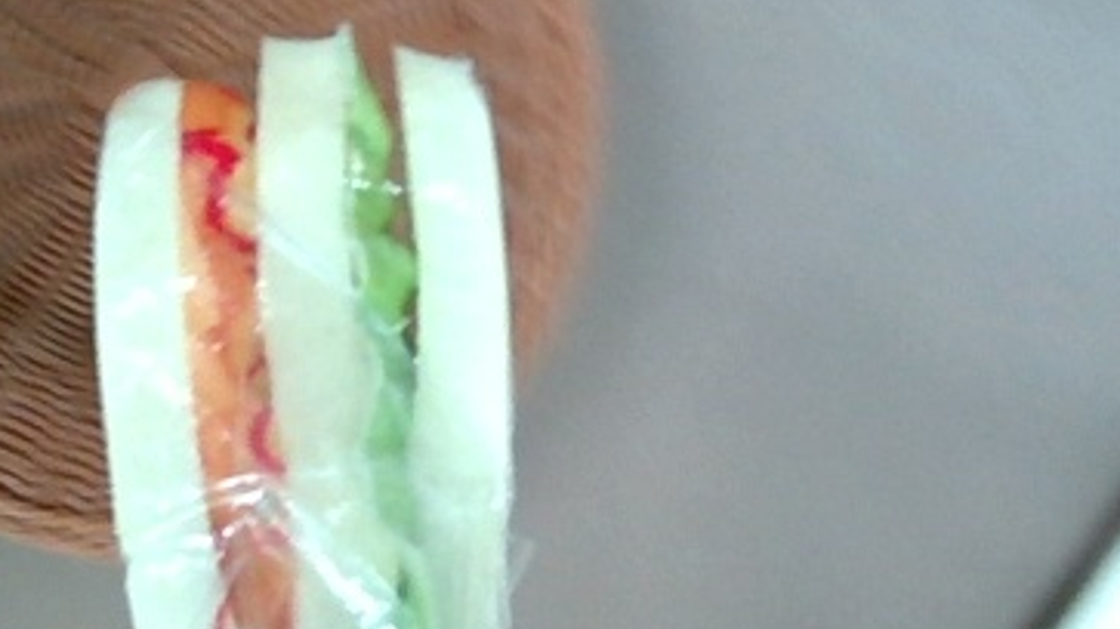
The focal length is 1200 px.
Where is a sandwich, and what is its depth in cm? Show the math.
Position in the image: (310, 507)
Endpoints: (112, 507), (509, 493)
Size in pixels = sqrt((509 - 112)**2 + (507 - 493)**2) = 397 px
Actual size ~ 3.8 cm
Distance from the camera = focal length * actual size / size in pixels = 1200 * 3.8 / 397 = 11.5 cm
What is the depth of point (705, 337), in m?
0.421
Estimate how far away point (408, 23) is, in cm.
39.1
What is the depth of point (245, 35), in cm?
39.8
